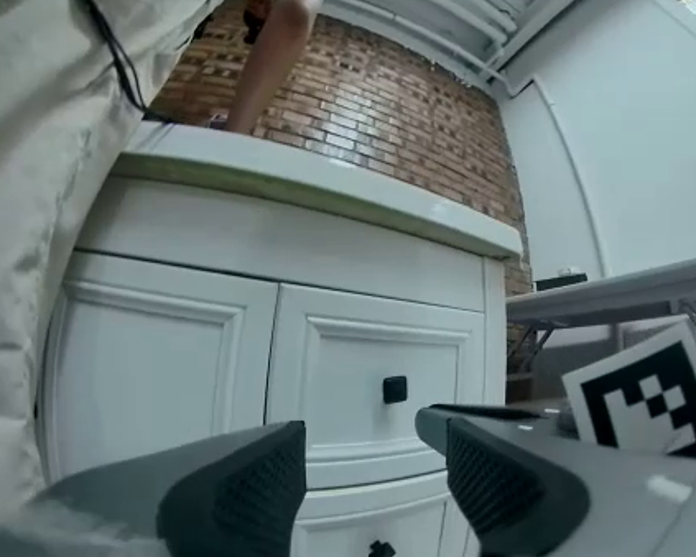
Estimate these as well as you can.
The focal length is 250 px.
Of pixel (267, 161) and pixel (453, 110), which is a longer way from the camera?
pixel (453, 110)
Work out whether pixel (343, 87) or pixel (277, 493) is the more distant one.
pixel (343, 87)
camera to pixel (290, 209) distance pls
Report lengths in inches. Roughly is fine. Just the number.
11
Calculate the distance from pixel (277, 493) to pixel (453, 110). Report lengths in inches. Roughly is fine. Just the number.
64
